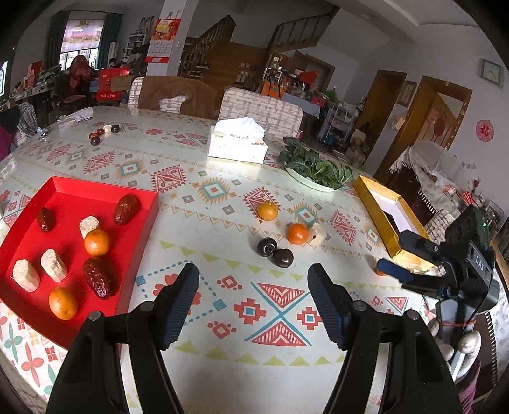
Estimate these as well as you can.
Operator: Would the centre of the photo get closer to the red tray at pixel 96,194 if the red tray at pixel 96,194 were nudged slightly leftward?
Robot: No.
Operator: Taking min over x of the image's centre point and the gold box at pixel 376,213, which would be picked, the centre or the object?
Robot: The centre.
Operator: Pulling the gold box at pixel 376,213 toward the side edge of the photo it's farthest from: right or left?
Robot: Left.
